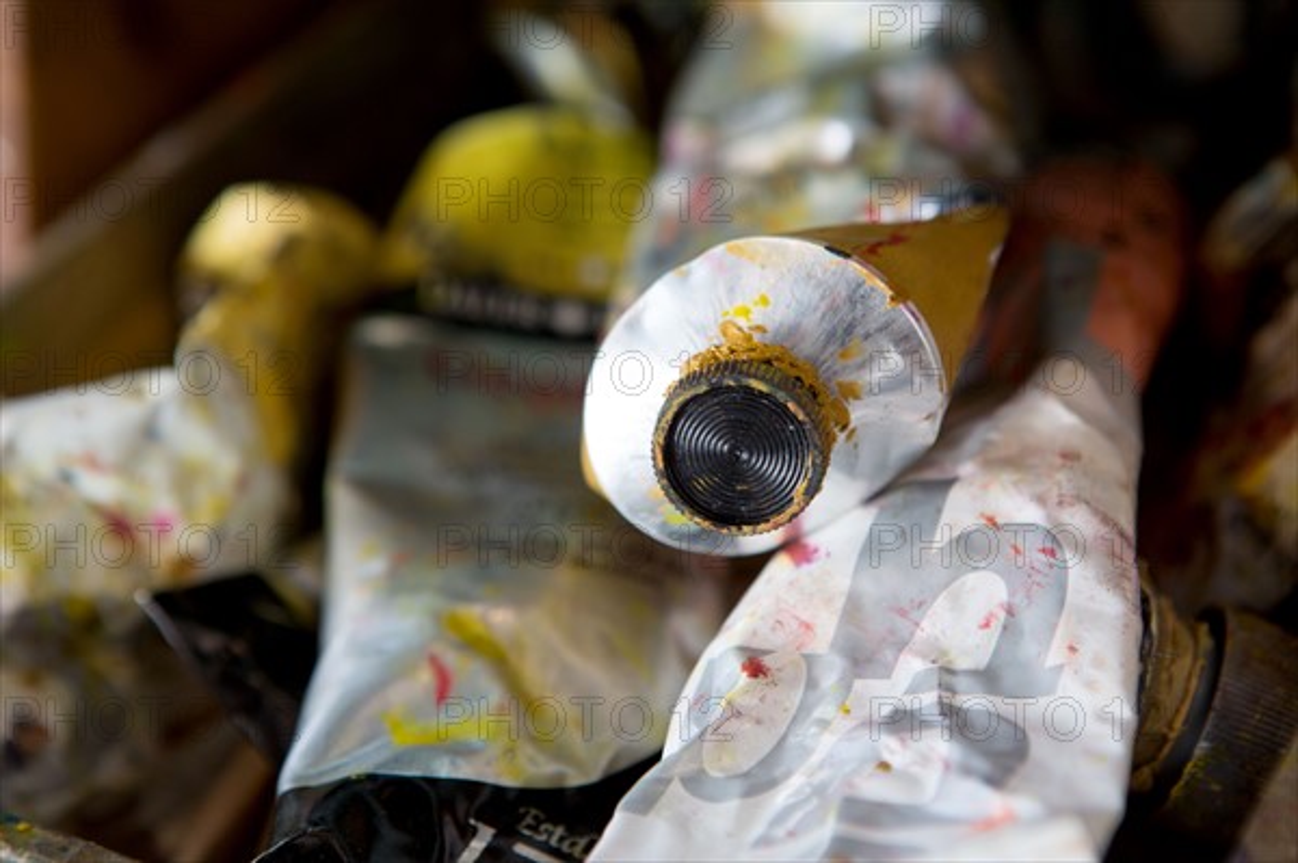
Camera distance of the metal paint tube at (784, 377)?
about 17.6 centimetres

